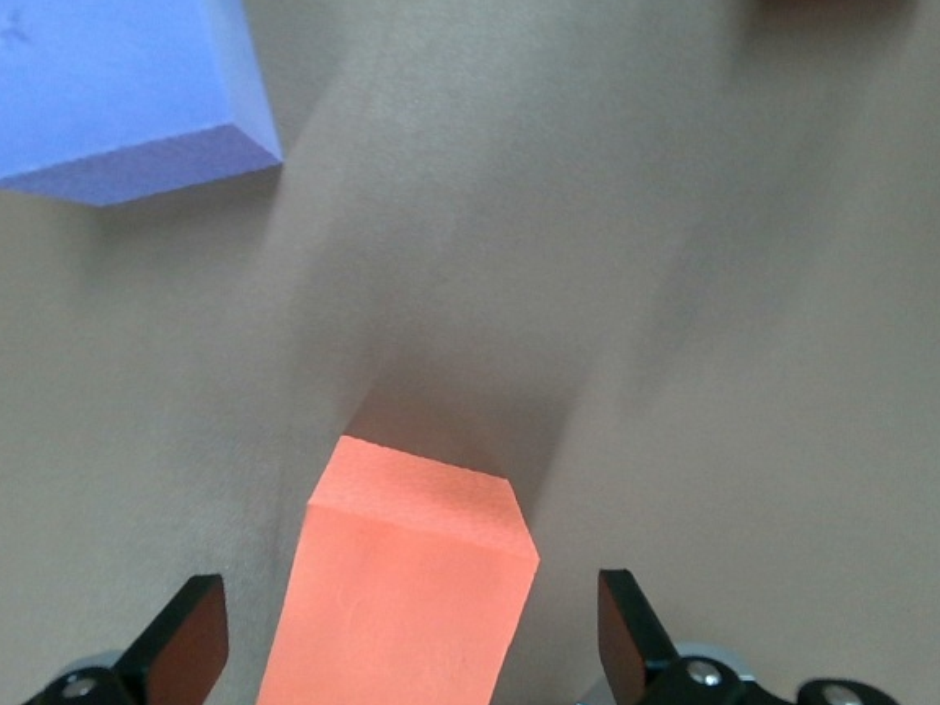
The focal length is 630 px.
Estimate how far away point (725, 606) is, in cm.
23.3
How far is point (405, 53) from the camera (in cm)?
19.7
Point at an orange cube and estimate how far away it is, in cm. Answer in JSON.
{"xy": [399, 612], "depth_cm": 16.3}
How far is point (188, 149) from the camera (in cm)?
15.5
